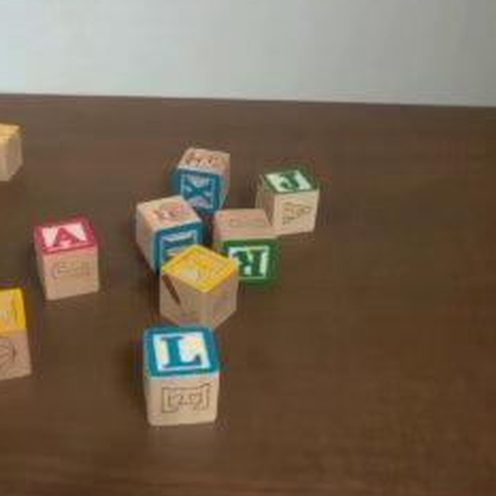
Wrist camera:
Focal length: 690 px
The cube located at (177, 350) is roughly 3.1 cm across.
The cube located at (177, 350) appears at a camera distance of 30.1 cm.
